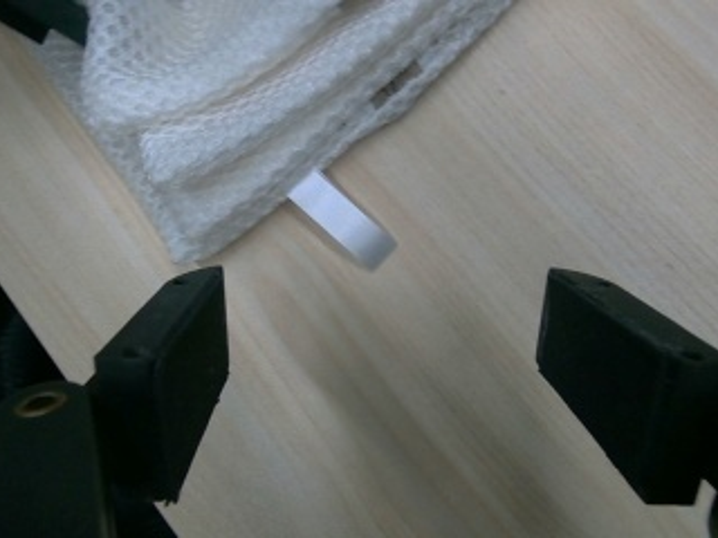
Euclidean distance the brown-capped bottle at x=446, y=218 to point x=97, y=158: No brown-capped bottle visible.
distance from camera to point x=593, y=321: 8 cm.
white tag in frame: Y.
farther of point x=126, y=54 and point x=613, y=442: Point x=126, y=54.
